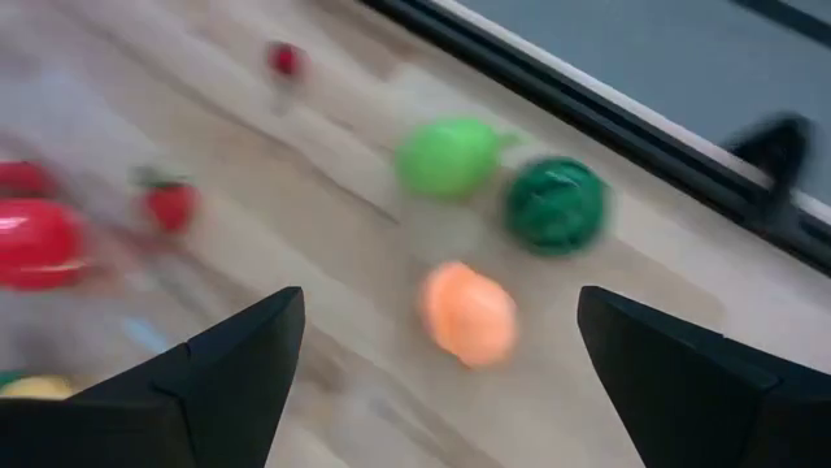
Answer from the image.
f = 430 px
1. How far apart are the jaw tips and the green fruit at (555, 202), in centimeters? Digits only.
14.5
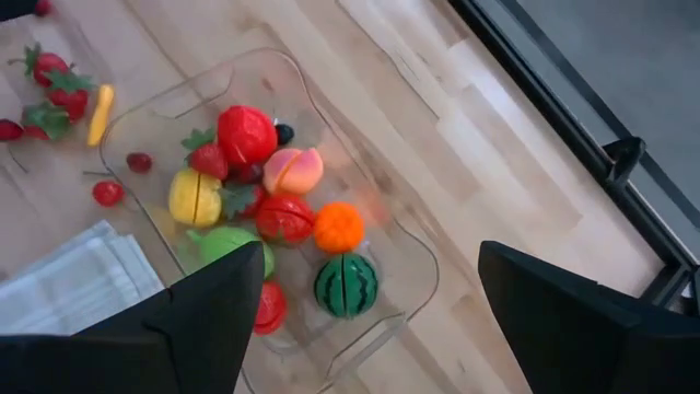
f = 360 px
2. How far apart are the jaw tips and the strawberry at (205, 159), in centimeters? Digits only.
26.3
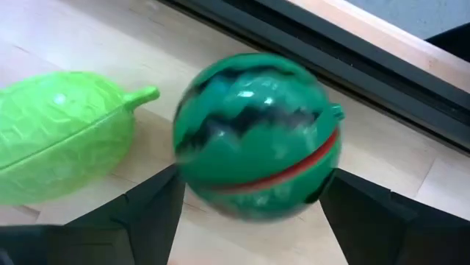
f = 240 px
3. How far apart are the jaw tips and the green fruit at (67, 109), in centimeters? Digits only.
7.9
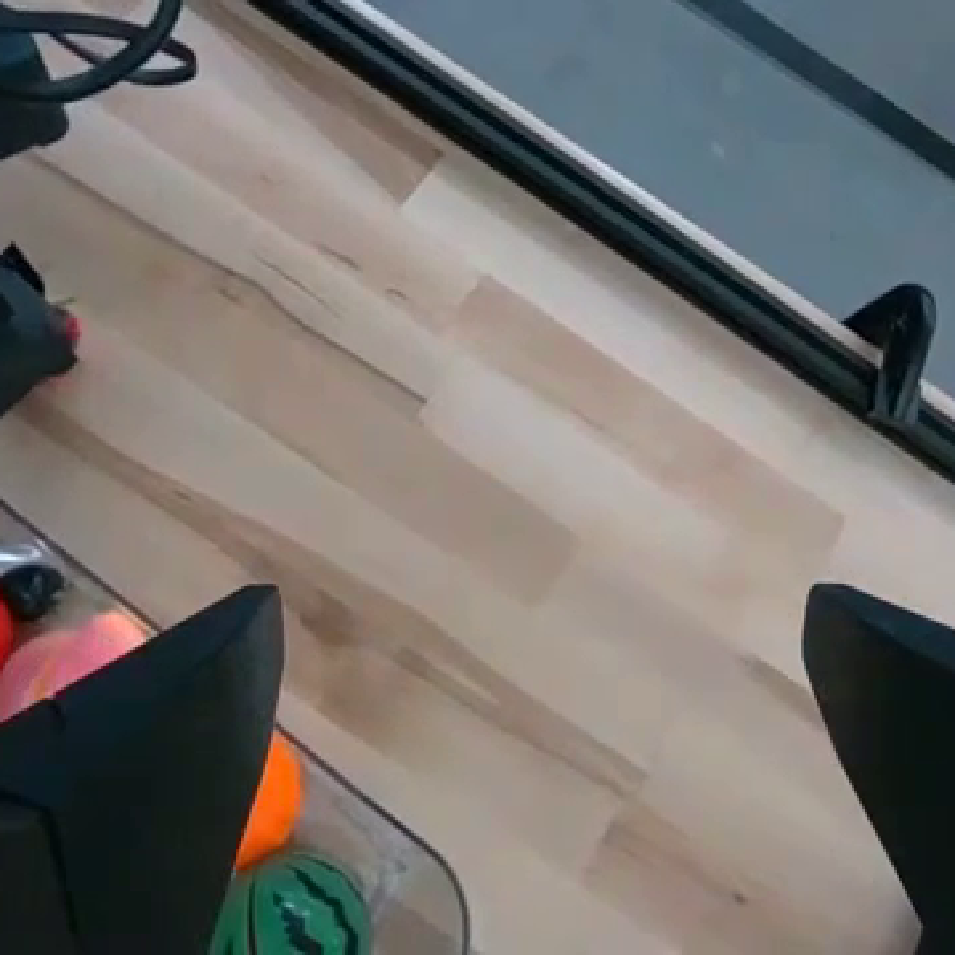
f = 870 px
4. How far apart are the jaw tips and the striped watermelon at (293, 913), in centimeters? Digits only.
24.7
